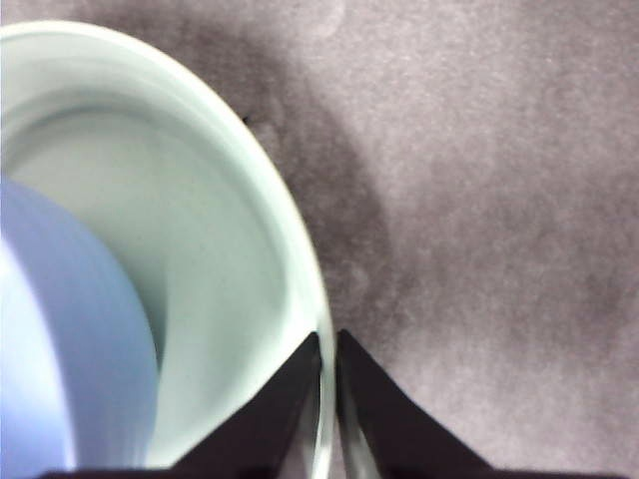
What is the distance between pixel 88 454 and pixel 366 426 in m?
0.066

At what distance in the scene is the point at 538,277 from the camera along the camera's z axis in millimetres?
121

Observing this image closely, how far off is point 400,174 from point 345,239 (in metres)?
0.025

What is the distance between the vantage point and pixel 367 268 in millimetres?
135

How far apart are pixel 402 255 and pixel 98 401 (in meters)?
0.087

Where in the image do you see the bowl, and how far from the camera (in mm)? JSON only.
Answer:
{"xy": [60, 340], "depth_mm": 102}

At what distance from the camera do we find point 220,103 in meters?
0.125

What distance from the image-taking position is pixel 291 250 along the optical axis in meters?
0.136

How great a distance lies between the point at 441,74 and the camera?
4.98 inches

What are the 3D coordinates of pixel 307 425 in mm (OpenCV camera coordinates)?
(-4, 39, 93)

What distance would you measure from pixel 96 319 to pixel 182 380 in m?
0.051

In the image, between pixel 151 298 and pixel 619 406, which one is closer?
pixel 619 406

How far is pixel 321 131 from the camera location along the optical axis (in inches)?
5.44

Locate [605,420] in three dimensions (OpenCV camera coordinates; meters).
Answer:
(0.072, 0.047, 0.117)

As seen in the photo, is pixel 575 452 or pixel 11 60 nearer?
pixel 575 452

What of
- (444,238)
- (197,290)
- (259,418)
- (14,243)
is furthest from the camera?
(197,290)

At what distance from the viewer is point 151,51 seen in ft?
0.418

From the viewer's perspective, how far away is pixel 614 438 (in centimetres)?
11.6
